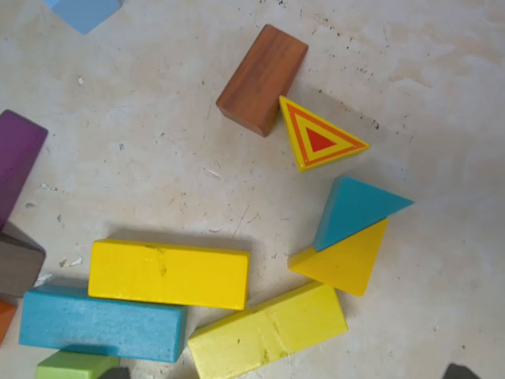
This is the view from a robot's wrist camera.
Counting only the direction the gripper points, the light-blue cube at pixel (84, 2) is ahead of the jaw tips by 14.6 cm.
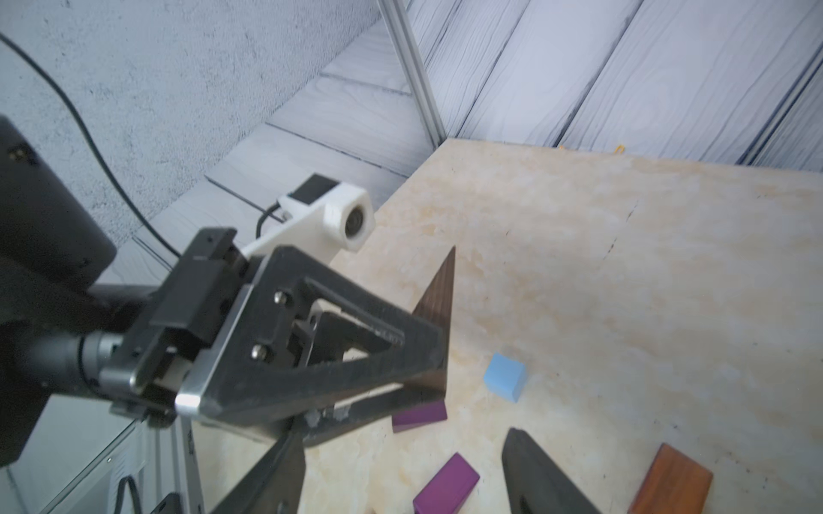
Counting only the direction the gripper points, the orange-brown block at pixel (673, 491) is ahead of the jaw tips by 5.4 cm.
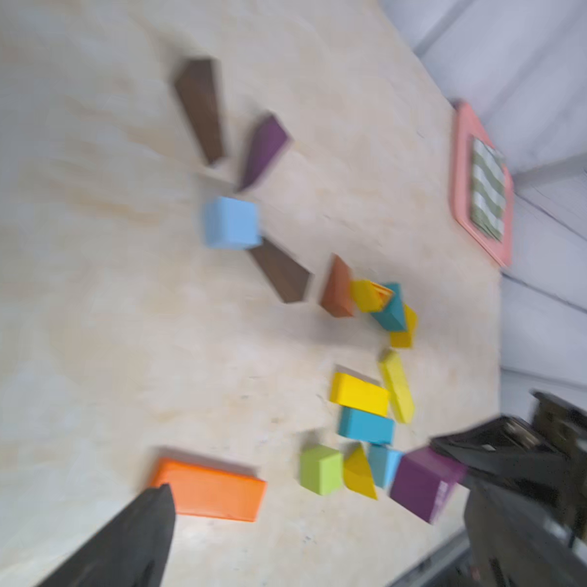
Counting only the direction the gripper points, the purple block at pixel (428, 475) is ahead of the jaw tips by 6.5 cm.
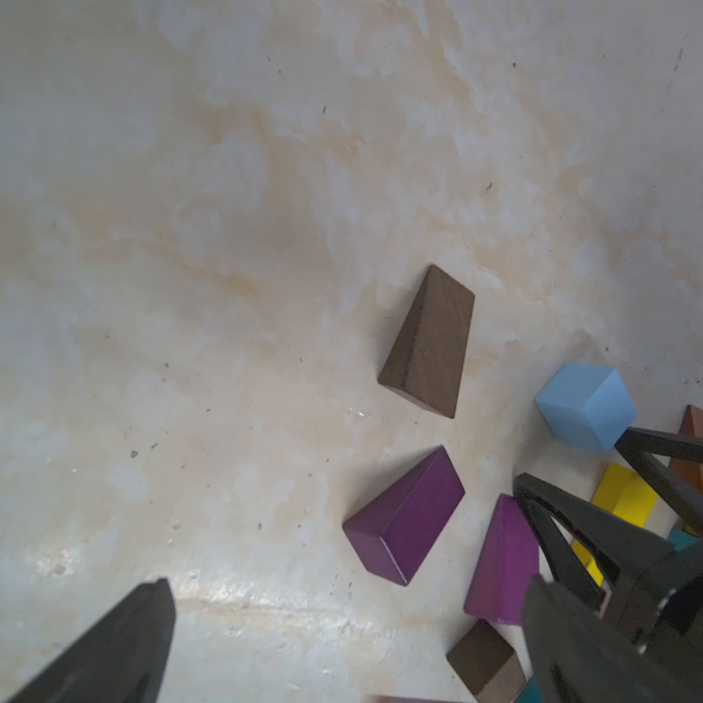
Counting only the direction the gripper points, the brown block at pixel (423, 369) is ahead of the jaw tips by 9.0 cm.
